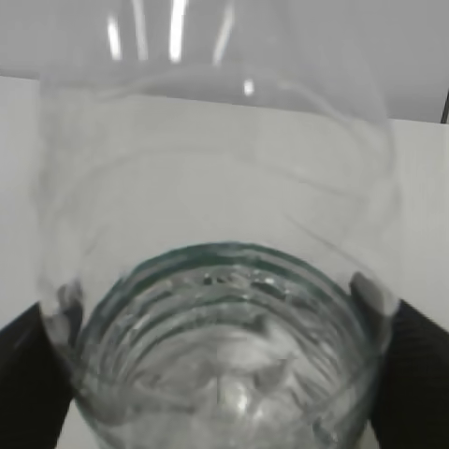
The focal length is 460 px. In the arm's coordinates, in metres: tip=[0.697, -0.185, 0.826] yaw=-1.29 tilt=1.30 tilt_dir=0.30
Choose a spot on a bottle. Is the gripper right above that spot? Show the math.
Bottle: at (217, 187)
Spot straight below the gripper: (221, 418)
Gap right in the picture ~ 0.001 m
Gap up in the picture ~ 0.151 m
Picture right, in the arm's axes = (cos(yaw), sin(yaw)) = (cos(-1.29), sin(-1.29)) = (0.277, -0.961)
Picture up, in the arm's axes = (-sin(yaw), cos(yaw)) = (0.961, 0.277)
Move = gap right * picture right + gap up * picture up = 0.001 * (0.277, -0.961) + 0.151 * (0.961, 0.277) = (0.145, 0.041) m
New position = tip + move = (0.697, -0.185) + (0.145, 0.041) = (0.842, -0.144) m
Length of the move = sqrt(0.145**2 + 0.041**2) = 0.151 m
Lined up (within 0.02 m)? 0.151 >= 0.02, so no
